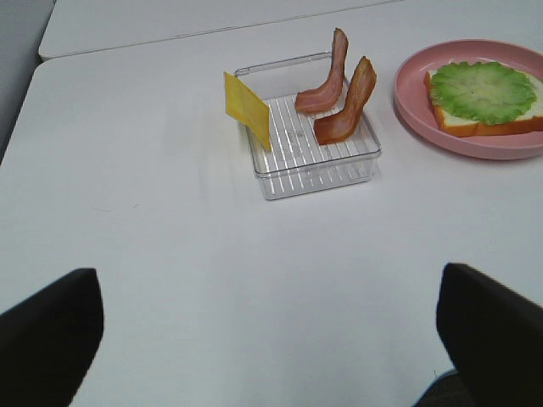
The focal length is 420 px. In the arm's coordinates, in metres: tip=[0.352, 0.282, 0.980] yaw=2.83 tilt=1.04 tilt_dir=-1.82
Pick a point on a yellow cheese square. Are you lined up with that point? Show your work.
Yellow cheese square: at (248, 108)
Spot straight below the gripper: below the picture
Error right in the picture ≈ -0.040 m
Error up in the picture ≈ 0.323 m
Picture right, in the arm's axes = (cos(yaw), sin(yaw)) = (cos(2.83), sin(2.83)) = (-0.952, 0.307)
Picture up, in the arm's axes = (-sin(yaw), cos(yaw)) = (-0.307, -0.952)
Move = error right * picture right + error up * picture up = -0.040 * (-0.952, 0.307) + 0.323 * (-0.307, -0.952) = (-0.061, -0.320) m
New position = tip + move = (0.352, 0.282) + (-0.061, -0.320) = (0.291, -0.038) m
Distance to move = sqrt((-0.061)^2 + (-0.320)^2) = 0.326 m
Lined up (within 0.02 m)? 0.326 >= 0.02, so no
